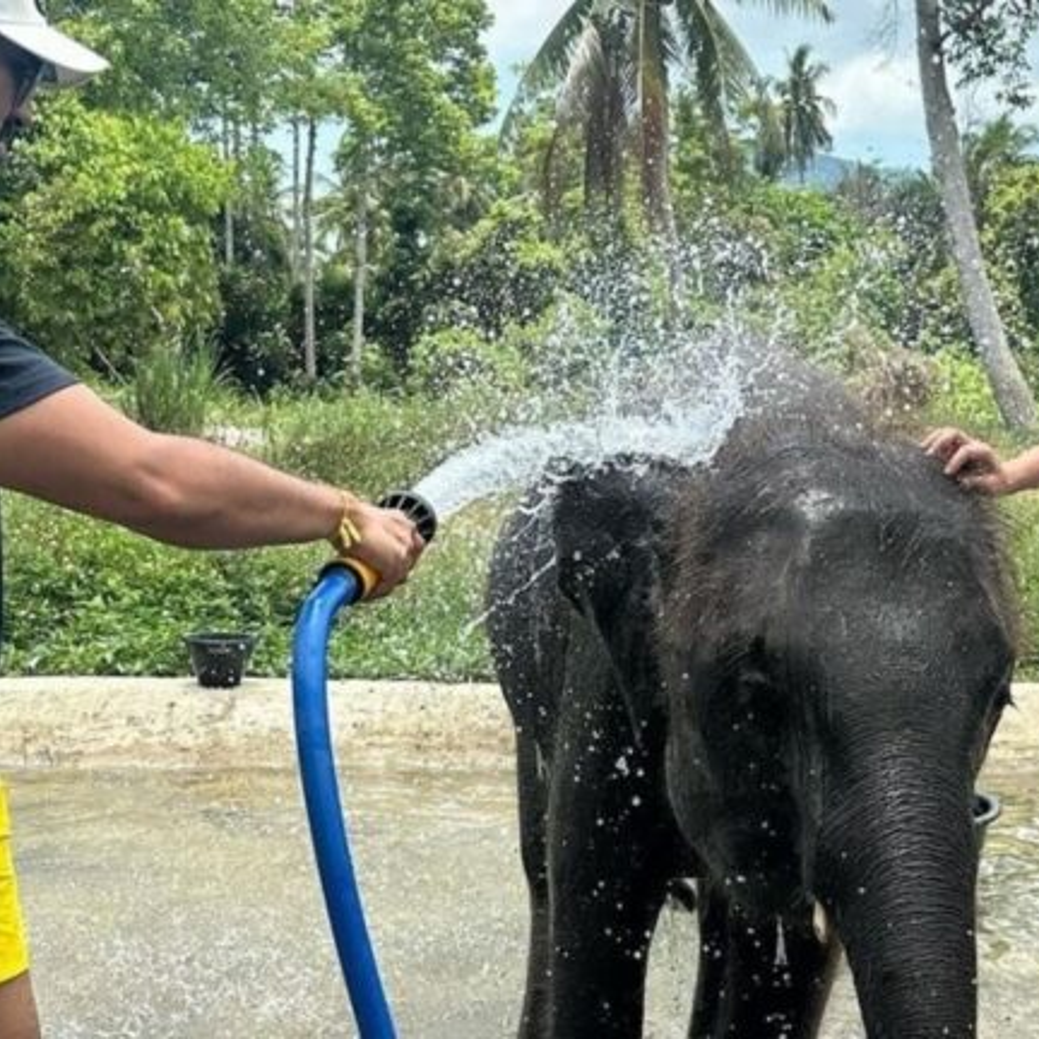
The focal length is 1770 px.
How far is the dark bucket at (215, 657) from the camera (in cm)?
834.4
